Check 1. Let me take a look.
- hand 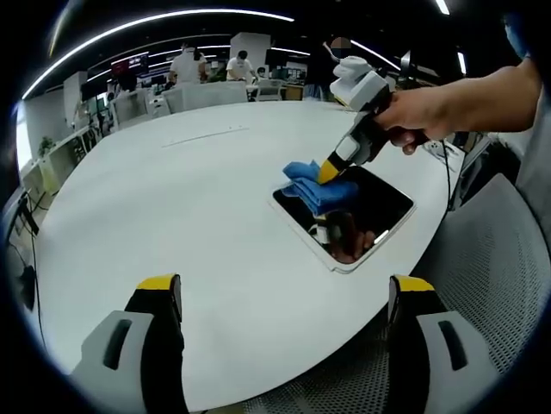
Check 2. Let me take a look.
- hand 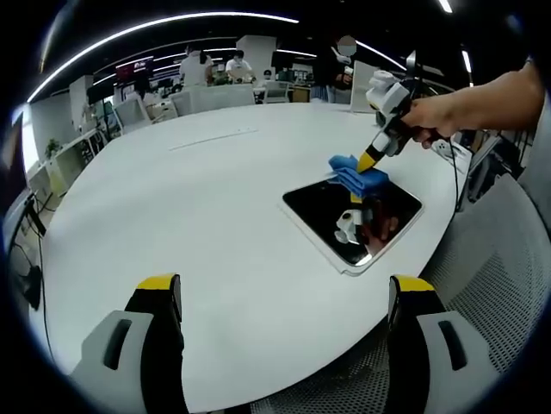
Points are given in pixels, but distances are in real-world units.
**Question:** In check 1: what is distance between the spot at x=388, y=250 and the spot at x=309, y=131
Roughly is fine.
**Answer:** Looks like 49 cm.

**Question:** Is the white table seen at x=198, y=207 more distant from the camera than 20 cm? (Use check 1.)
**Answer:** Yep.

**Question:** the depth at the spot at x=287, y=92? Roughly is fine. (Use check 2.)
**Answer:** Somewhere near 273 cm.

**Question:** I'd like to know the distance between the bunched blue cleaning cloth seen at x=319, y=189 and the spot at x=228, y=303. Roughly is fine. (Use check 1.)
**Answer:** About 20 cm.

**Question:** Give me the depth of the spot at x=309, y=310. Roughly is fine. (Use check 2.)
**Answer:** Roughly 16 cm.

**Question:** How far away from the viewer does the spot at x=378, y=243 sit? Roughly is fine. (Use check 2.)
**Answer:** It's 22 cm away.

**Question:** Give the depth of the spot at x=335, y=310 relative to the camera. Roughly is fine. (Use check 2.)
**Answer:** Looks like 16 cm.

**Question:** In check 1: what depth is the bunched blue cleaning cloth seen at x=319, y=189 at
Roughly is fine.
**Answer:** 27 cm or so.

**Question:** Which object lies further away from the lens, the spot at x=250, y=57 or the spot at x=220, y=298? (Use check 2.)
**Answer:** The spot at x=250, y=57 sits farther back.

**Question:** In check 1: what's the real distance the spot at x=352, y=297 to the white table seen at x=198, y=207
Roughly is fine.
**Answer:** Somewhere around 26 cm.

